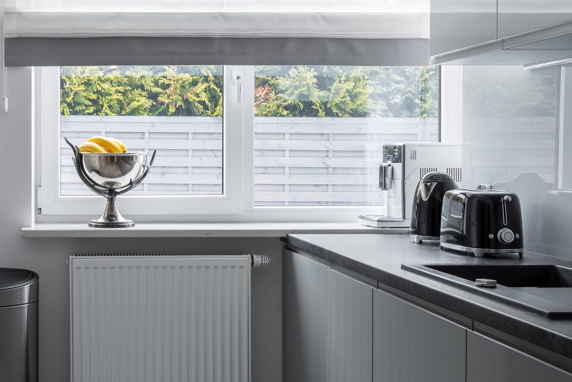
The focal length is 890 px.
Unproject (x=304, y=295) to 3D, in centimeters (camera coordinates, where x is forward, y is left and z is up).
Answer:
(329, -6, -38)

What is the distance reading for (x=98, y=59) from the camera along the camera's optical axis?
11.3 ft

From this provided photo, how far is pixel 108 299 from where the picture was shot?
3.43 m

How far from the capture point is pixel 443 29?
284 centimetres

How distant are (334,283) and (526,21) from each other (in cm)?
108

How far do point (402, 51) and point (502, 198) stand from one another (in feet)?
3.46

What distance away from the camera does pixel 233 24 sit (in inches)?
137

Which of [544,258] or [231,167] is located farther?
[231,167]

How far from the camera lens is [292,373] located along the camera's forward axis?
138 inches

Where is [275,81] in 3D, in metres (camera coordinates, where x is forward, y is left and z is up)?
(3.71, 0.04, 0.46)

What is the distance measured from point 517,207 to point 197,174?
145 cm

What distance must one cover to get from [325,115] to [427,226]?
0.86 metres

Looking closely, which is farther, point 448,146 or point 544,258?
point 448,146

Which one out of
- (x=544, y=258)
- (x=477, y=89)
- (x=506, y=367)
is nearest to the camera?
(x=506, y=367)

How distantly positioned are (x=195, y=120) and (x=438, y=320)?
1797mm

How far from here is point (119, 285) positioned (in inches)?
135

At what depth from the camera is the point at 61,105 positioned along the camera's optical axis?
3.60m

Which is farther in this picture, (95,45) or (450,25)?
(95,45)

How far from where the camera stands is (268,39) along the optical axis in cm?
351

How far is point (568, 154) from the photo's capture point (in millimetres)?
2681

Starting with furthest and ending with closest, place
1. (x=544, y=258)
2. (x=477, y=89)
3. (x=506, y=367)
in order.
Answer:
(x=477, y=89) → (x=544, y=258) → (x=506, y=367)

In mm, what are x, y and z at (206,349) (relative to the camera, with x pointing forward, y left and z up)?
(3502, 312, -614)

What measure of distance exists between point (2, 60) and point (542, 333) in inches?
99.0
